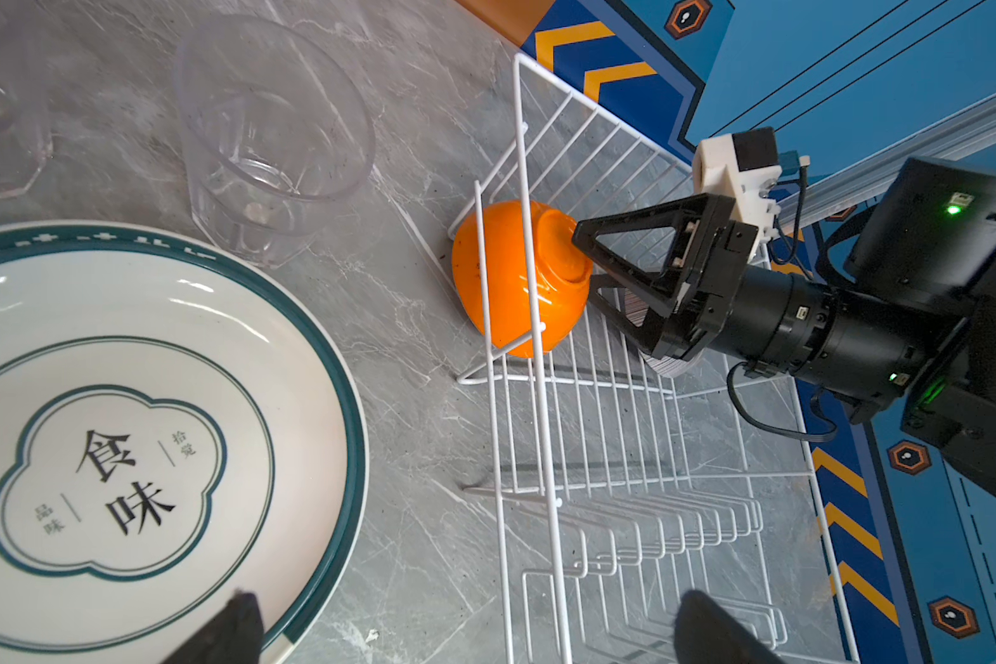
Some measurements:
Tell me whether the hand should shift up or down, as the wrist camera sees it, to point at the orange bowl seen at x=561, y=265.
Up
how far ahead along the gripper direction is the plate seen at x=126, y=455
Approximately 88 mm
The gripper needs to line up with the orange bowl; what side-to-side move does that take?
Right by 63 mm
Which way should I jog the tool to line it up with the plate, left or right?
Left
Along the gripper's pointing direction, how far is the fingertip plane from the orange bowl?
Approximately 225 mm
